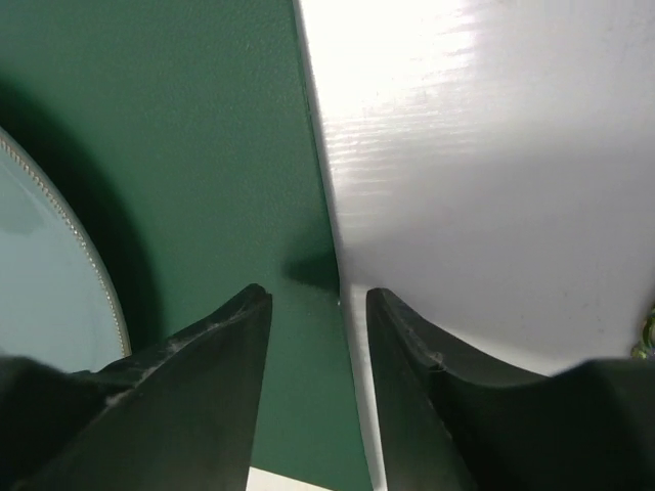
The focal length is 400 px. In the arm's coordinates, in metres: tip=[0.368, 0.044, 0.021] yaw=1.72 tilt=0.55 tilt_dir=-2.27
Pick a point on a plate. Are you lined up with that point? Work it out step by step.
Plate: at (62, 321)
Going straight down, the gripper lands at: (326, 281)
Error right in the image ≈ -0.156 m
Error up in the image ≈ -0.060 m
Image right, in the arm's axes = (cos(yaw), sin(yaw)) = (cos(1.72), sin(1.72)) = (-0.149, 0.989)
Image up, in the arm's axes = (-sin(yaw), cos(yaw)) = (-0.989, -0.149)
Move = error right * image right + error up * image up = -0.156 * (-0.149, 0.989) + (-0.060) * (-0.989, -0.149) = (0.083, -0.145) m
Target = tip + move = (0.368, 0.044) + (0.083, -0.145) = (0.451, -0.101) m
Length of the move = sqrt(0.083^2 + (-0.145)^2) = 0.167 m
Lined up (within 0.02 m)? 0.167 >= 0.02, so no
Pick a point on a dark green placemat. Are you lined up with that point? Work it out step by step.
Dark green placemat: at (160, 112)
Going straight down, the gripper lands at: (326, 281)
Error right in the image ≈ -0.068 m
Error up in the image ≈ 0.059 m
Image right, in the arm's axes = (cos(yaw), sin(yaw)) = (cos(1.72), sin(1.72)) = (-0.149, 0.989)
Image up, in the arm's axes = (-sin(yaw), cos(yaw)) = (-0.989, -0.149)
Move = error right * image right + error up * image up = -0.068 * (-0.149, 0.989) + 0.059 * (-0.989, -0.149) = (-0.048, -0.076) m
Target = tip + move = (0.368, 0.044) + (-0.048, -0.076) = (0.320, -0.032) m
Length of the move = sqrt((-0.048)^2 + (-0.076)^2) = 0.090 m
Lined up (within 0.02 m)? 0.090 >= 0.02, so no
